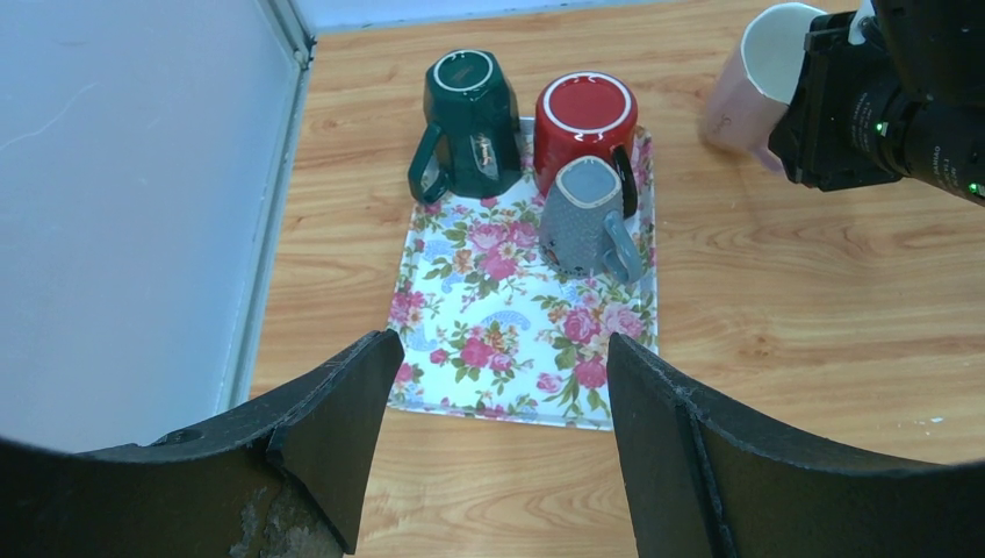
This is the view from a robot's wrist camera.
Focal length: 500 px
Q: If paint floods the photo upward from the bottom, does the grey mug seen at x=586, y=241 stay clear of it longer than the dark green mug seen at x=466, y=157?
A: No
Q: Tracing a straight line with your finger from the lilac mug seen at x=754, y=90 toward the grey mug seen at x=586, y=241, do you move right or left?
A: Left
